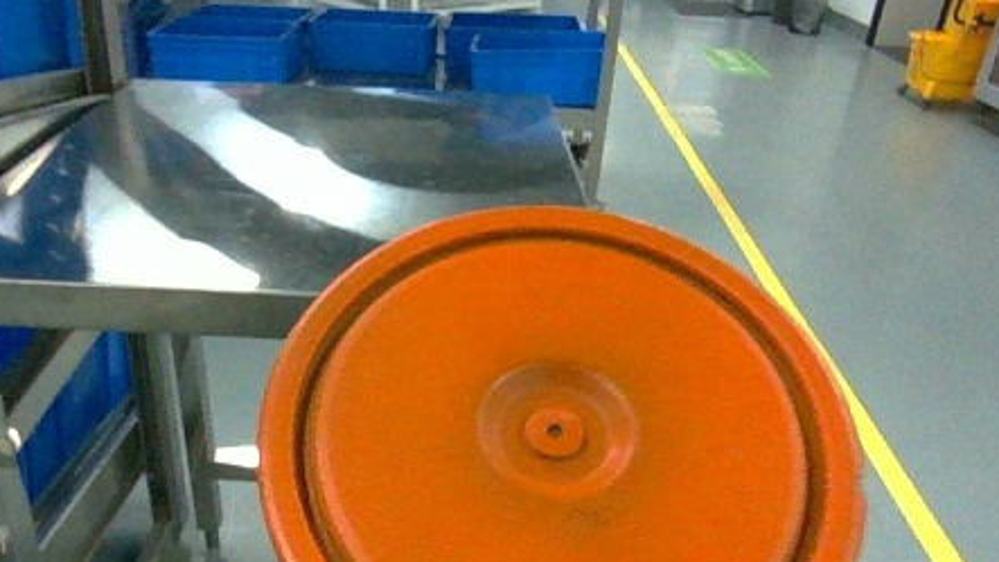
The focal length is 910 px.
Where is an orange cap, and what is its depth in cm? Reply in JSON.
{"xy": [564, 461], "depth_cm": 6.6}
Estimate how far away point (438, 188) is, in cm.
86.6
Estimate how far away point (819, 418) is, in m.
0.067
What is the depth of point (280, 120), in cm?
102.7
